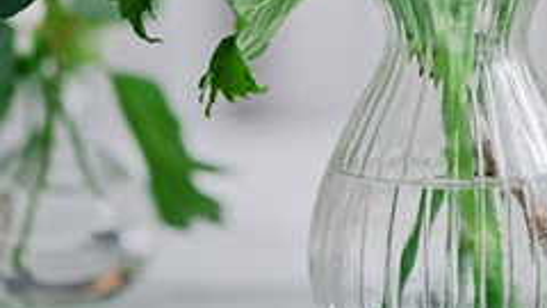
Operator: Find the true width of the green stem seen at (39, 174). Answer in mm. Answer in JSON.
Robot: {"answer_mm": 4}
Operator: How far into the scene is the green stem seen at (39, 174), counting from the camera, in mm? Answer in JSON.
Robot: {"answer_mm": 878}
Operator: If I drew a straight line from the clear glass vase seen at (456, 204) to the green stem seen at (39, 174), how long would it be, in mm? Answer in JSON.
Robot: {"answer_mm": 253}
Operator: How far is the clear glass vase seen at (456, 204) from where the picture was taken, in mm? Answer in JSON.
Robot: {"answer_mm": 677}
